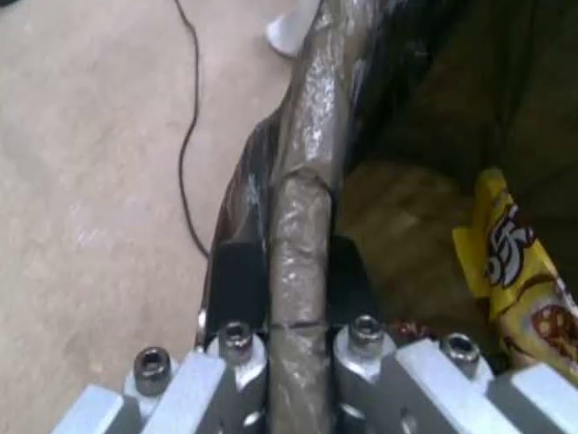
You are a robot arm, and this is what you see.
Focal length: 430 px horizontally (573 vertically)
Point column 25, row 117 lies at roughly 0.96 m from the camera.
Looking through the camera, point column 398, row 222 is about 0.28 m away.
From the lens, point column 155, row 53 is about 1.05 m away.
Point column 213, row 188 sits 0.78 m from the camera.
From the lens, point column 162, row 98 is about 0.95 m away.
